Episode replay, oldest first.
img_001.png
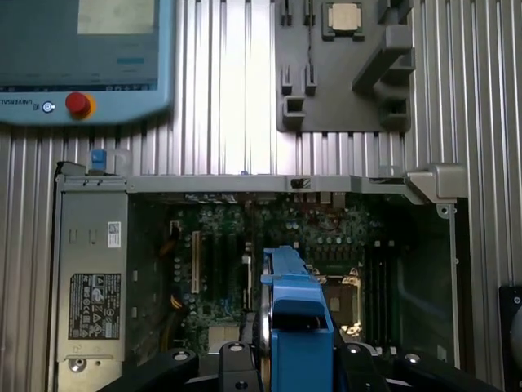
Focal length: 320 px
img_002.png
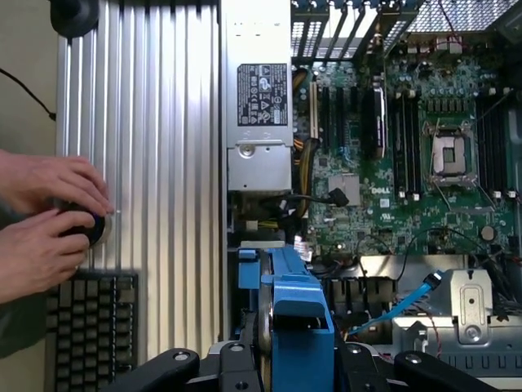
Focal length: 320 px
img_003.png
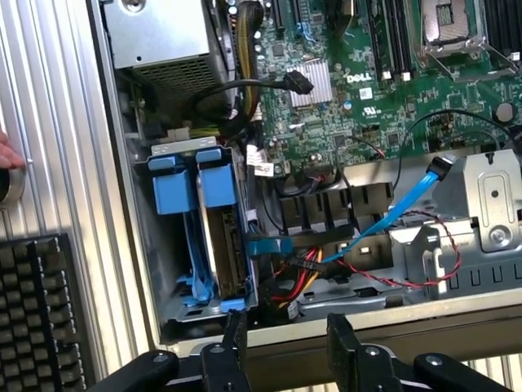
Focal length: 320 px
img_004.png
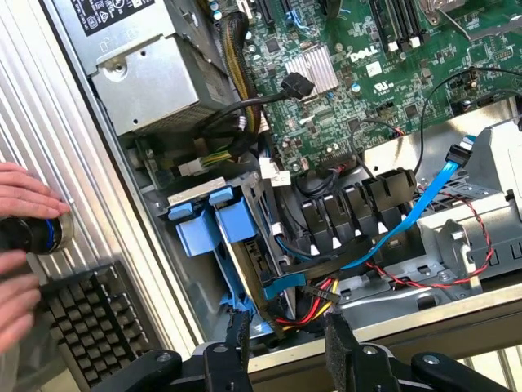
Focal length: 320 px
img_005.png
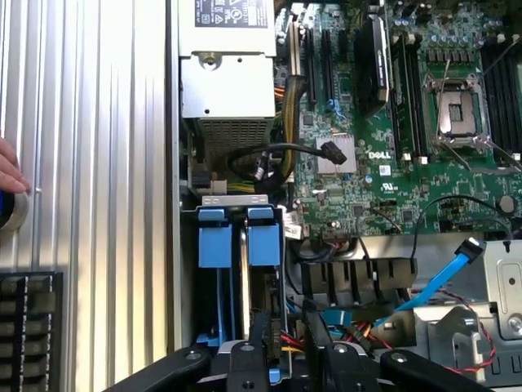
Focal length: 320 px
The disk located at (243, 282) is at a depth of 21.9 cm.
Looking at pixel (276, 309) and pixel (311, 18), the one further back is pixel (311, 18).
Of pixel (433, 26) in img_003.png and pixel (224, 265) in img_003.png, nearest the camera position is pixel (224, 265) in img_003.png.
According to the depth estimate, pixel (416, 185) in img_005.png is 37.7 cm from the camera.
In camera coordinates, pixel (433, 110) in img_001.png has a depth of 49.7 cm.
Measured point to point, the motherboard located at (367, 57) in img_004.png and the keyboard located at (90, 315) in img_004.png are 44.9 cm apart.
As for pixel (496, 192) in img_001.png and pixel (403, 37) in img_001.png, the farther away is pixel (496, 192) in img_001.png.
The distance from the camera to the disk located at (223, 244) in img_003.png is 22.8 cm.
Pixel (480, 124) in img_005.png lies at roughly 39.2 cm from the camera.
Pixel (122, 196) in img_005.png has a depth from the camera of 37.1 cm.
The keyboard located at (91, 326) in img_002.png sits 44.9 cm from the camera.
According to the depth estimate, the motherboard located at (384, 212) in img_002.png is 46.5 cm from the camera.
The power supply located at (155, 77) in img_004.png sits 20.8 cm from the camera.
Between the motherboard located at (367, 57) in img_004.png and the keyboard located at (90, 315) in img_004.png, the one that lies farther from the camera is the keyboard.
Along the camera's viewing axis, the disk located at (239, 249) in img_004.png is 24.0 cm out.
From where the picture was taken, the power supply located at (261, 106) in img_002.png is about 32.3 cm away.
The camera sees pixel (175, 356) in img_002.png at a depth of 9.3 cm.
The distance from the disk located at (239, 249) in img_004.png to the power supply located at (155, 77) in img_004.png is 13.2 cm.
